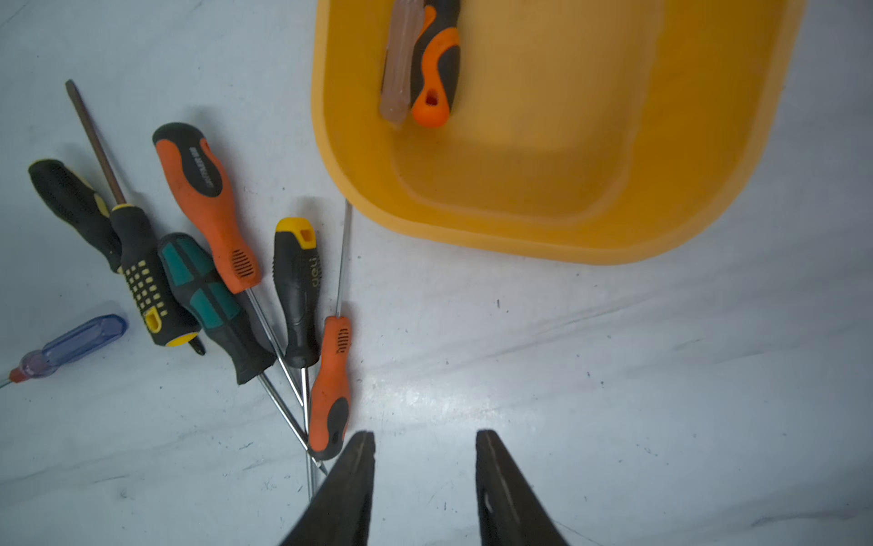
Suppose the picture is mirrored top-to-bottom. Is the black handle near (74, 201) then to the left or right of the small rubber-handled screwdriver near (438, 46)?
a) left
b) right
a
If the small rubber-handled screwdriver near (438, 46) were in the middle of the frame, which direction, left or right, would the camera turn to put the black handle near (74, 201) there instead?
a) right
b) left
b
